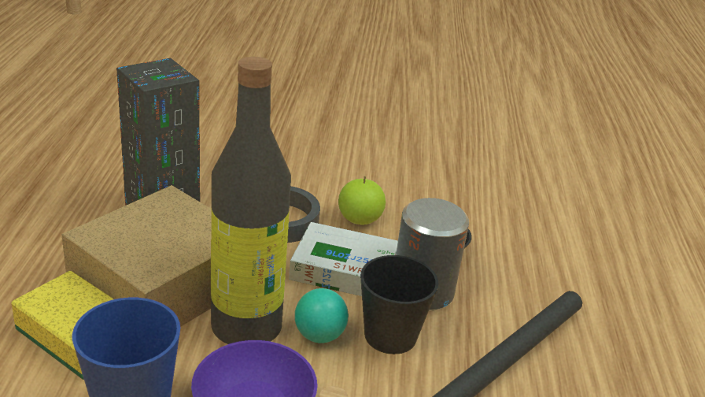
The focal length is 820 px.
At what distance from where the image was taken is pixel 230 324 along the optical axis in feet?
2.742

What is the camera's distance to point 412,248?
2.911 ft

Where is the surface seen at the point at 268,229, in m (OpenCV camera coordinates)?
(-0.080, 0.030, 0.778)

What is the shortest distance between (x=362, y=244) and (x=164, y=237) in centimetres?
23.4

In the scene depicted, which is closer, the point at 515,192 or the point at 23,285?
the point at 23,285

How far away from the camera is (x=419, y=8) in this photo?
71.34 inches

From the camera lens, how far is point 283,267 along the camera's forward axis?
828 mm

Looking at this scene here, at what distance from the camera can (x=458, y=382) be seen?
0.800m

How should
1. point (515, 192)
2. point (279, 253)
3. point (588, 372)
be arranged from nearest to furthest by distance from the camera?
1. point (279, 253)
2. point (588, 372)
3. point (515, 192)

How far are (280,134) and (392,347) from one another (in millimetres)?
496

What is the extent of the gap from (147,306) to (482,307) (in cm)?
39.3

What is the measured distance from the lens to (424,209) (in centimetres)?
90.2

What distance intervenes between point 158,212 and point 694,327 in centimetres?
62.9

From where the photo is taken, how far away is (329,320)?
0.834m

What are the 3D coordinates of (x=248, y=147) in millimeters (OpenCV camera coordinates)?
(-95, -46, 745)

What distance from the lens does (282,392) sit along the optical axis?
0.796m

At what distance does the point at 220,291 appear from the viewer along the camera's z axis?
2.695 ft

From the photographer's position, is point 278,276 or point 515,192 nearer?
point 278,276

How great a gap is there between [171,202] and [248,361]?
0.748 ft

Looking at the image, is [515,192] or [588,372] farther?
[515,192]

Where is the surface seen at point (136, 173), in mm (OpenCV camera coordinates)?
(-257, -30, 975)

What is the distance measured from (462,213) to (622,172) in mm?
460

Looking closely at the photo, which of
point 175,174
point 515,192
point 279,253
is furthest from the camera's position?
point 515,192
